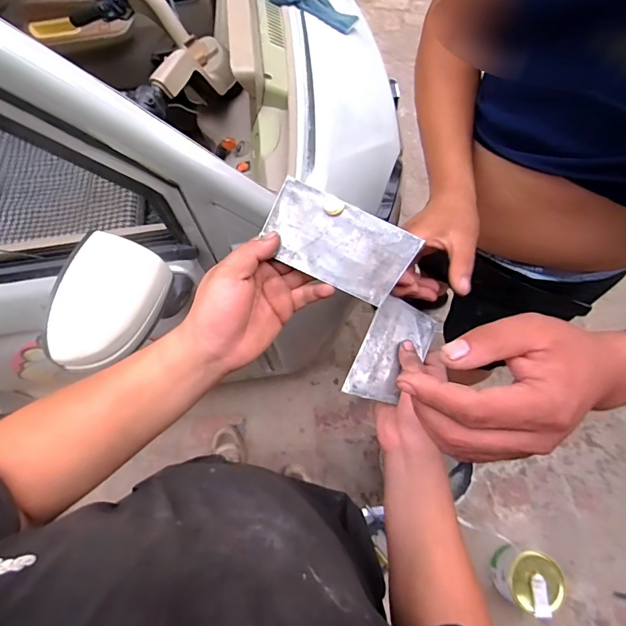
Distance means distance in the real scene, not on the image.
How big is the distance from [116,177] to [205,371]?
0.325 meters

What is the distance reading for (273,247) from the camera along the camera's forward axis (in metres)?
0.374

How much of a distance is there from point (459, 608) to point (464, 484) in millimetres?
878

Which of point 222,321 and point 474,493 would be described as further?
point 474,493

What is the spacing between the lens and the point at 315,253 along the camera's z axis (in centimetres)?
38.3

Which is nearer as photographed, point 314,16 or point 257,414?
point 314,16

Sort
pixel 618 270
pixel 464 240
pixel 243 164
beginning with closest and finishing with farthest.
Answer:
pixel 464 240, pixel 618 270, pixel 243 164

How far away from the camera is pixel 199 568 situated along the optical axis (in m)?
0.274

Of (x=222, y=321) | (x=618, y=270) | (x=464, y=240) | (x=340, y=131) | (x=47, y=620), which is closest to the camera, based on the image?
(x=47, y=620)

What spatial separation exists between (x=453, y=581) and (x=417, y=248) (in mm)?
318

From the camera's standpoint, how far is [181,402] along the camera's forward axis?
0.373 m

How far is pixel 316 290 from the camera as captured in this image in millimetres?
395

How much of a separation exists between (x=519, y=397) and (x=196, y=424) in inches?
55.45

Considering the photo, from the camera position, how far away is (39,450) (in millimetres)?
345

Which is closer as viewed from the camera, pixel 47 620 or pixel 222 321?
pixel 47 620

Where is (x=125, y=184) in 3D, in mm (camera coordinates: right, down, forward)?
(-245, -168, 542)

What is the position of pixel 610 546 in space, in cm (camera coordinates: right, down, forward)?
(89.4, 70.3, 124.3)

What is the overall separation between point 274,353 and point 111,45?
40.62 inches

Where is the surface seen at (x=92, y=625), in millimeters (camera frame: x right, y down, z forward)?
(-109, 155, 205)

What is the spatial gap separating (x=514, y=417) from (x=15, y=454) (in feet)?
1.251

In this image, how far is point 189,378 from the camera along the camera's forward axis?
0.363 m

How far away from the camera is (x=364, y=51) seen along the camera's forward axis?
0.908m

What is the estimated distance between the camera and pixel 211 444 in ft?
4.824
